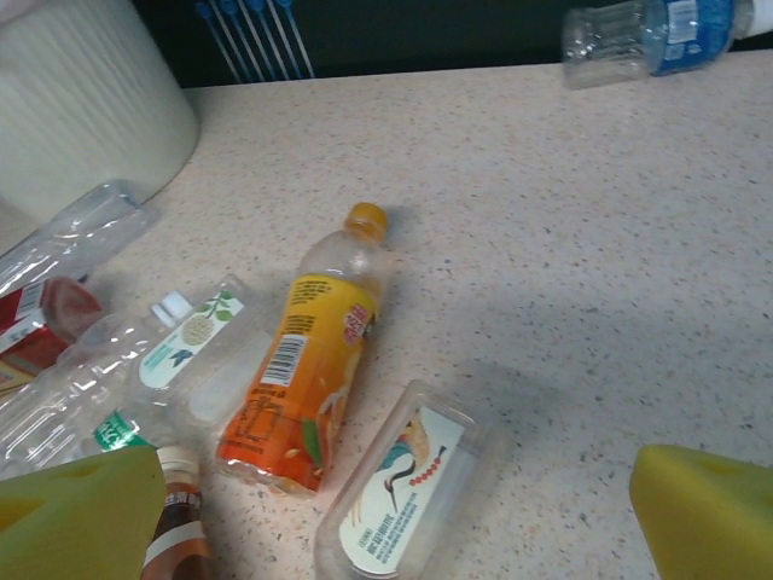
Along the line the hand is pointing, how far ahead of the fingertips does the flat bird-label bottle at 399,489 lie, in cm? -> roughly 8.8 centimeters
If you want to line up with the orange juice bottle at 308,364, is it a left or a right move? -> left
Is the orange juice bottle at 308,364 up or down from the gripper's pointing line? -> down
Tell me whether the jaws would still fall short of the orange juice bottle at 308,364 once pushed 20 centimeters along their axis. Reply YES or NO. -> NO
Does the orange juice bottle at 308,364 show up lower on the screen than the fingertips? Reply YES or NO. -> NO
